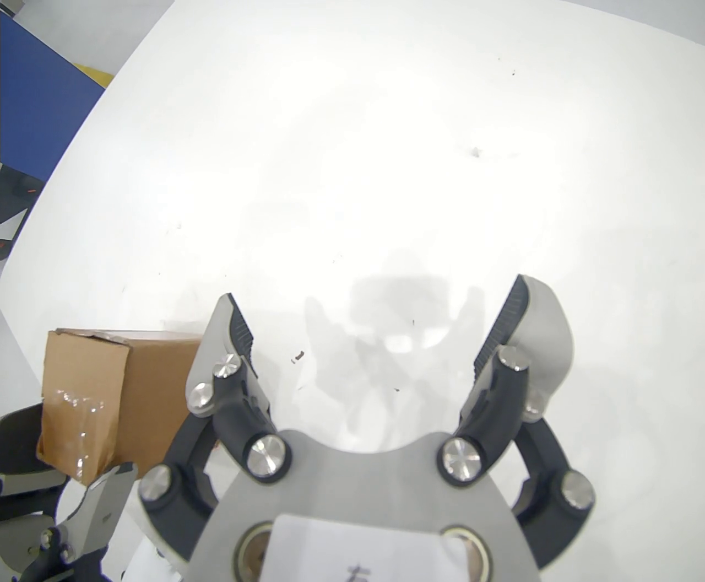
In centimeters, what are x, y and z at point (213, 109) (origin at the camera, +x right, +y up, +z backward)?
(-16.6, 18.6, -28.3)

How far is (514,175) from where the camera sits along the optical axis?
192 millimetres

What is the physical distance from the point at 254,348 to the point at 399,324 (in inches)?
4.63

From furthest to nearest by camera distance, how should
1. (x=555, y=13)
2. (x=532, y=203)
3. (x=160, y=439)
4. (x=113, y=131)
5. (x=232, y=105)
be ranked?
(x=113, y=131) > (x=232, y=105) > (x=555, y=13) > (x=532, y=203) > (x=160, y=439)

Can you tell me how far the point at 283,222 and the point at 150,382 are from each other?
0.486 ft

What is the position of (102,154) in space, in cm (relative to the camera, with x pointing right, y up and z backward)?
(-34.1, 16.1, -31.8)

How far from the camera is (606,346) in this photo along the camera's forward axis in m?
0.157

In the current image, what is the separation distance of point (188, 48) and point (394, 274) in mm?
415

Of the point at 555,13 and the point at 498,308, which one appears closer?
the point at 498,308

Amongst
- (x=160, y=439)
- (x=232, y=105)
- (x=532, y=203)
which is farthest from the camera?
(x=232, y=105)

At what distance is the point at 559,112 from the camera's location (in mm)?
195

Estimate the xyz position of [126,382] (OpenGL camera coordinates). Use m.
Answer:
(-0.122, -0.054, -0.128)

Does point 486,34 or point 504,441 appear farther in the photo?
point 486,34

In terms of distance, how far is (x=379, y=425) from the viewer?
177 millimetres

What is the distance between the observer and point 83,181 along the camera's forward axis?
315mm

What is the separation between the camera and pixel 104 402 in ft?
0.413

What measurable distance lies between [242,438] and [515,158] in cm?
23.2

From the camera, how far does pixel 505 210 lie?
0.189 meters

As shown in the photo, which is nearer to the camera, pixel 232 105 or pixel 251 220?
pixel 251 220

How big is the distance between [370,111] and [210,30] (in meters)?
0.286

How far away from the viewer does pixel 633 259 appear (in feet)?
0.538

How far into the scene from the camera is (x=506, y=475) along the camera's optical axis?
15.4cm

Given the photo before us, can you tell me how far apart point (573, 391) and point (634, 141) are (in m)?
0.178
